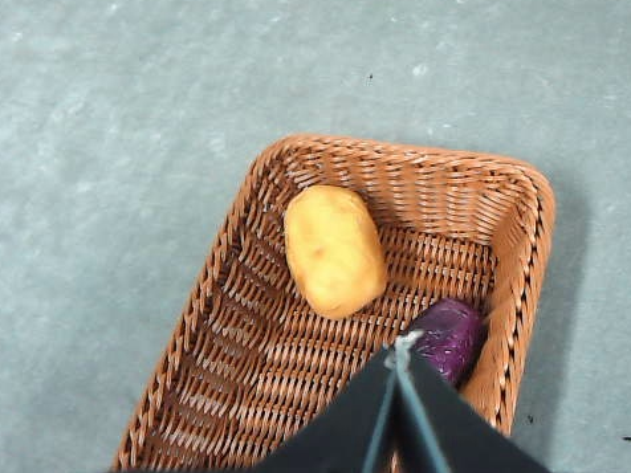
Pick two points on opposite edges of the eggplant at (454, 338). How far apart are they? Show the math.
True span ≈ 3.8 cm
Opposite edges: (426, 310), (475, 359)
Apparent span = sqrt((475 - 426)^2 + (359 - 310)^2) = 69 px
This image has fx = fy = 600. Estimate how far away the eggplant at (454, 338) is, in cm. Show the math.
Distance from the camera = focal length * true span / apparent span = 600 * 3.8 / 69 = 33.0 cm
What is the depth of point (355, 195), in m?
0.366
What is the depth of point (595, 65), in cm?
45.2
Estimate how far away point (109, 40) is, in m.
0.561
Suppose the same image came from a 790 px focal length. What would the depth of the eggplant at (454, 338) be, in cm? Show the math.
Distance from the camera = focal length * true span / apparent span = 790 * 3.8 / 69 = 43.5 cm
